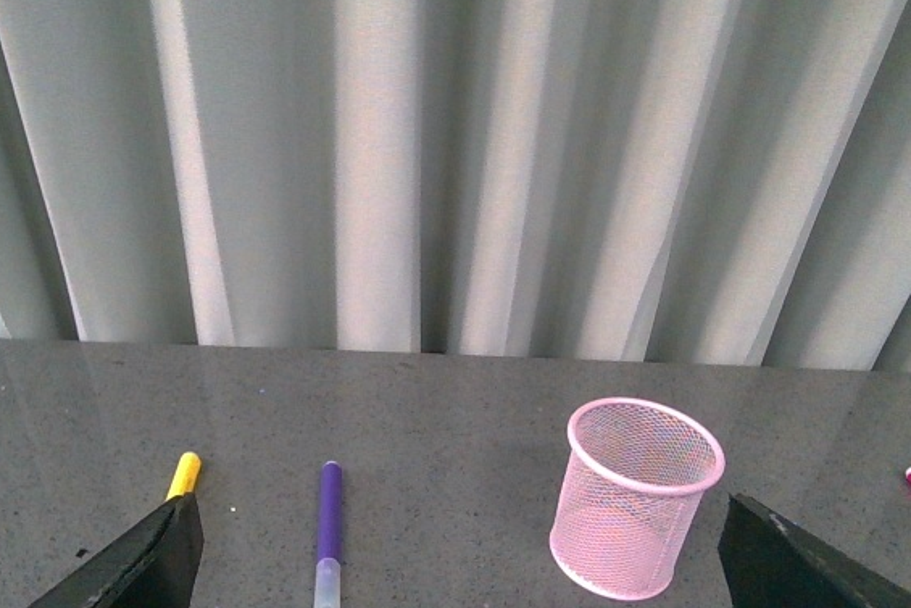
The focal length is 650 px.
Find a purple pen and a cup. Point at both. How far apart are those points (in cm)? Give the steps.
Purple pen: pixel (328, 539), depth ≈ 42.5 cm
Cup: pixel (637, 497), depth ≈ 35.1 cm
Difference across the image ≈ 18.1 cm
Depth difference = 42.5 - 35.1 = 7.4 cm
Distance = √(difference across the image² + depth difference²) = √(18.1² + 7.4²) = 19.6 cm
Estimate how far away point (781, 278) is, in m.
0.619
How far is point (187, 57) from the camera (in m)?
0.505
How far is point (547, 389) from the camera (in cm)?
61.9
